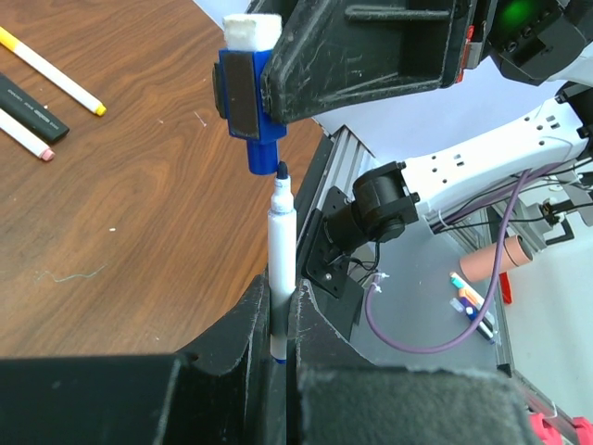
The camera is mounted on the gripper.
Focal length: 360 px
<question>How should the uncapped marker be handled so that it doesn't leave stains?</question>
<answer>Grip it by the barrel and keep its tip from touching anything but the inside of its cap.</answer>
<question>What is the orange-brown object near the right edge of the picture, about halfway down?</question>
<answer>A cup lying on its side</answer>
<question>Distance from camera: which is greater, the point at x=236, y=280 or the blue pen cap at x=252, y=111?</question>
<answer>the point at x=236, y=280</answer>
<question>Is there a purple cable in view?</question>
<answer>Yes, a purple cable hangs in a loop.</answer>
